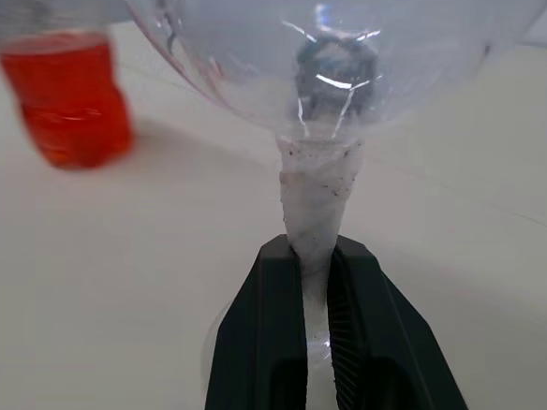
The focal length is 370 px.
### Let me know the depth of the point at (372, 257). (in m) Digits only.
0.077

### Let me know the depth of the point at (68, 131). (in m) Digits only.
0.218

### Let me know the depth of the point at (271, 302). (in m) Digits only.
0.065

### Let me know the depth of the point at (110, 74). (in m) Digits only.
0.230

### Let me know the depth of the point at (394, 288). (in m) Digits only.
0.072

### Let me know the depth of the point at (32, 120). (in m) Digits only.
0.213

